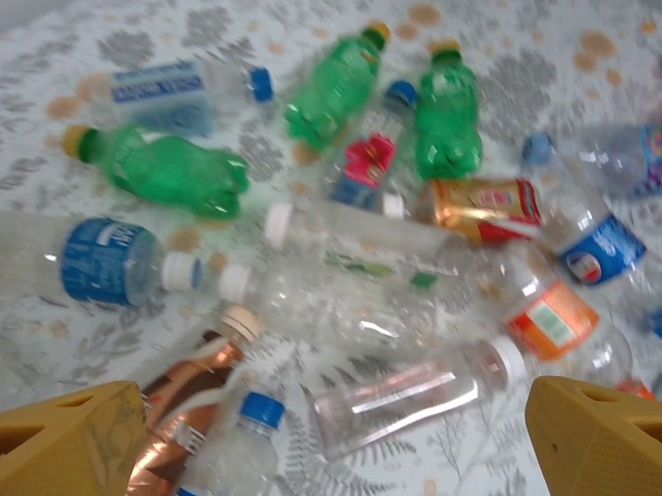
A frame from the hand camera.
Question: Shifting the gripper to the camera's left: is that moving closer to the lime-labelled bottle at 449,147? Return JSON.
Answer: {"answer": "no"}

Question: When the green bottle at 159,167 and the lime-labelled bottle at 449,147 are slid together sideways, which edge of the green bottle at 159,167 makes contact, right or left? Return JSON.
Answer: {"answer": "right"}

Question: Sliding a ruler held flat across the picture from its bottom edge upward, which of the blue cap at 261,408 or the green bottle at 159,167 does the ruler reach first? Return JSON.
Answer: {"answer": "the blue cap"}

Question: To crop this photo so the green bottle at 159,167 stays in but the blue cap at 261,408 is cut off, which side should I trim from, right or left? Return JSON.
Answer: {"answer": "right"}

